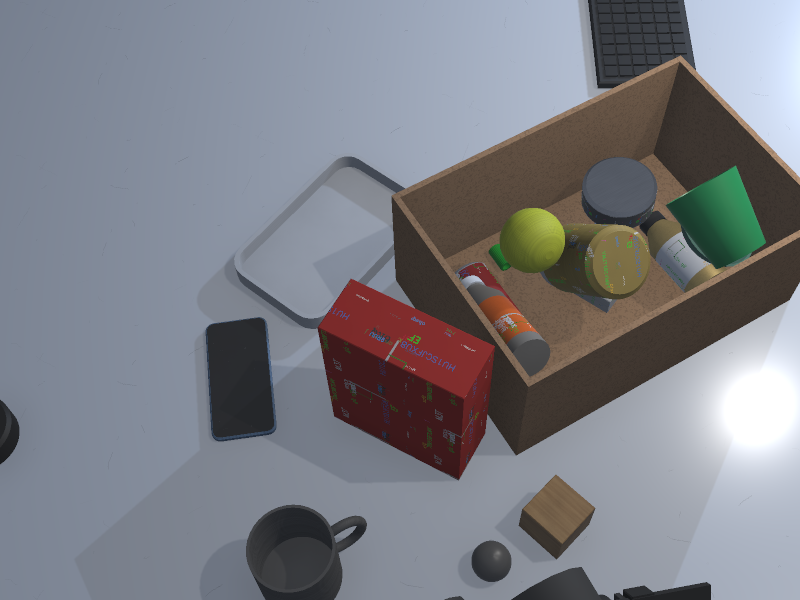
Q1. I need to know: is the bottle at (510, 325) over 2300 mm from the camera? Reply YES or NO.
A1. NO

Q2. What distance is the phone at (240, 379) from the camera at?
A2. 1198 mm

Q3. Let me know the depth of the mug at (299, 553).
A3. 1100 mm

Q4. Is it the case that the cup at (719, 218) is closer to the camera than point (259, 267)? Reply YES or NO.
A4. YES

